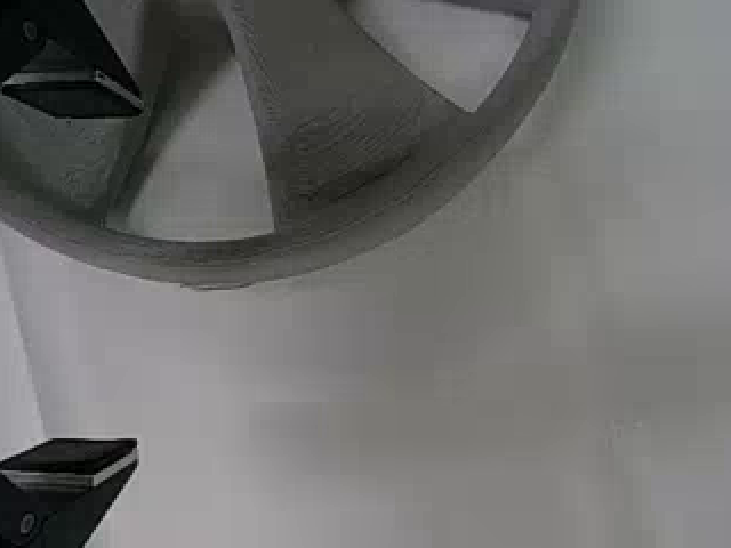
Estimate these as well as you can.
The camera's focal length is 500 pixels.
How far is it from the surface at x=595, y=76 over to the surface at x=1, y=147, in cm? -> About 25.3 cm, straight-line.
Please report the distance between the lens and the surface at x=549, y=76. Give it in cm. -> Maybe 18.6 cm.
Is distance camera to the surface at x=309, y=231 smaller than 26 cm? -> Yes
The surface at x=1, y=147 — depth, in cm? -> 19.9 cm, roughly.
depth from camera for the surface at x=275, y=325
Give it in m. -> Approximately 0.225 m.
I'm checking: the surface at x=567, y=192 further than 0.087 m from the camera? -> Yes
